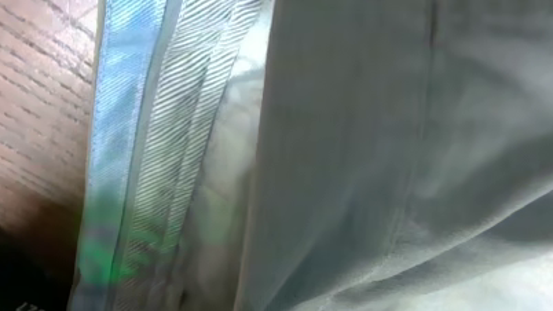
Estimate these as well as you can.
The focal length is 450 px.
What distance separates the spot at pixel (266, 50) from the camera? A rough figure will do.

134 millimeters

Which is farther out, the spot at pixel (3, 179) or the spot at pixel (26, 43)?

the spot at pixel (3, 179)

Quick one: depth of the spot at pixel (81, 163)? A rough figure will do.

162 millimeters

